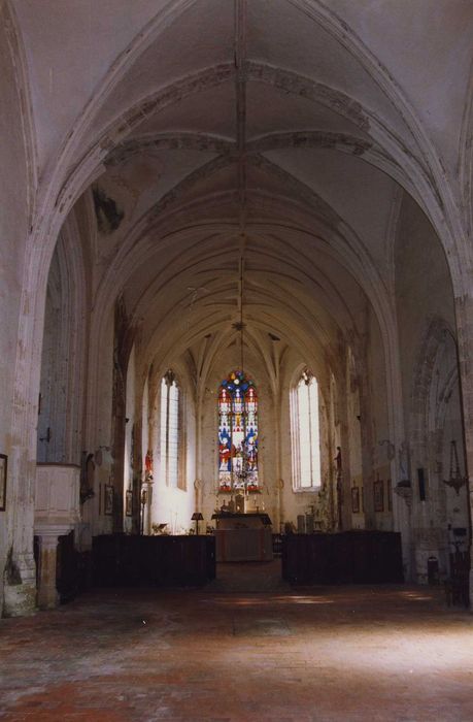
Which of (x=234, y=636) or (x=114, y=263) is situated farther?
(x=114, y=263)

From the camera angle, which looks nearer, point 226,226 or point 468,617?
point 468,617

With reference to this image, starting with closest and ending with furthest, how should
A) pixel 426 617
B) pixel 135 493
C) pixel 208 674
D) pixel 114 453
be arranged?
1. pixel 208 674
2. pixel 426 617
3. pixel 114 453
4. pixel 135 493

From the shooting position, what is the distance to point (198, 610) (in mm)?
10680

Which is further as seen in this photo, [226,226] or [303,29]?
[226,226]

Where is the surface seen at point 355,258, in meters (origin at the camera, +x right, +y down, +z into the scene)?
(2.82, -2.44, 16.67)

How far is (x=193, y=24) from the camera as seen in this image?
10992 millimetres

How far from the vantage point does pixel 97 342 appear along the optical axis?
15531 millimetres

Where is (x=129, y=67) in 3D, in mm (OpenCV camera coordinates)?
(-1695, -4636, 11078)

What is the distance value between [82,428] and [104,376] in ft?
6.70

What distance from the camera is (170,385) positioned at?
30.0 metres

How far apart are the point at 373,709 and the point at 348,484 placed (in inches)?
658

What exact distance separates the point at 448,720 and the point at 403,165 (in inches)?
373

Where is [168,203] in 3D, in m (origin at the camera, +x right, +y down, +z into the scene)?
(-1.56, -3.60, 16.05)

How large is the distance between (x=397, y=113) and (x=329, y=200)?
4.59 metres

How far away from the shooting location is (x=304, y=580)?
15172 mm

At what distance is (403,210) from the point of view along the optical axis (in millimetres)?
15172

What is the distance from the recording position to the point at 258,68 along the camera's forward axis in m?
12.3

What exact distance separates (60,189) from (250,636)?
24.6 feet

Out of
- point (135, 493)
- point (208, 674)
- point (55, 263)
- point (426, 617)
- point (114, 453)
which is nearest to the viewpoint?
point (208, 674)

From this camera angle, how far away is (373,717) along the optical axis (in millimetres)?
4746

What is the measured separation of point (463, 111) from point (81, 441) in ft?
31.1

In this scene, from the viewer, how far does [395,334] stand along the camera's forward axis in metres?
16.0
